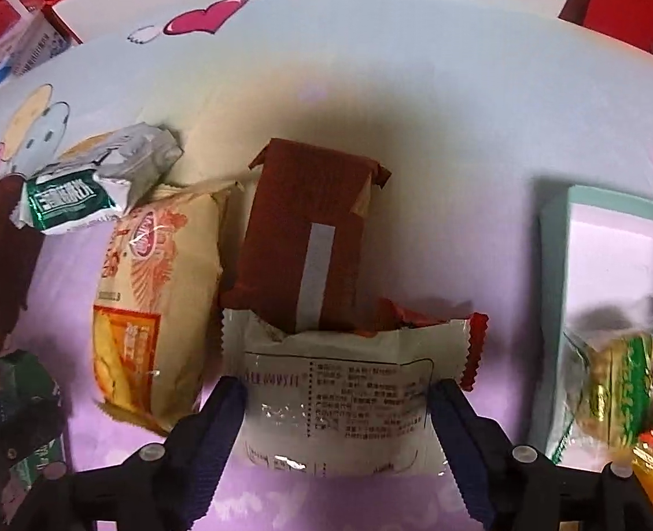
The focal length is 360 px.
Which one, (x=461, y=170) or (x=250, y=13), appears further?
(x=250, y=13)

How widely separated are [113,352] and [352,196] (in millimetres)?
101

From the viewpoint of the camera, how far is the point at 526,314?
4.98 inches

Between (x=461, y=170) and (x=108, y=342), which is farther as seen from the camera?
(x=461, y=170)

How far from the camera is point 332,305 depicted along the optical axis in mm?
116

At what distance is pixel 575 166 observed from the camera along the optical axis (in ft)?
0.456

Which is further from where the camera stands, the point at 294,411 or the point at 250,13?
the point at 250,13

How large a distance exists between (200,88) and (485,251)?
0.160 meters

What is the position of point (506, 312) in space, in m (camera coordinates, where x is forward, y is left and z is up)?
(0.128, -0.071, -0.018)

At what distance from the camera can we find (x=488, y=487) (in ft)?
0.204

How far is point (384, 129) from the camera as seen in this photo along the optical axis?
0.149 metres

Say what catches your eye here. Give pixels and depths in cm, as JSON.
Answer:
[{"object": "green-and-white walnut-cake packet", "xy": [77, 196], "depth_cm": 11.0}, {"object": "brown packet", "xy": [309, 240], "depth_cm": 11.9}, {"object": "tray", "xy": [557, 286], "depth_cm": 11.1}, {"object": "orange egg-roll packet", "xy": [147, 309], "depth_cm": 10.8}, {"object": "white-backed snack packet", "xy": [338, 401], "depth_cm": 10.9}]

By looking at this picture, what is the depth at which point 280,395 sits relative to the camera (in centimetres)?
11.1

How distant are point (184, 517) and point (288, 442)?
0.182ft

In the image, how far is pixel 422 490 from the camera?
115 millimetres

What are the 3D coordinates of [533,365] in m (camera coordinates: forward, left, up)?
(0.121, -0.083, -0.039)

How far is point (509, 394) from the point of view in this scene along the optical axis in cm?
12.0
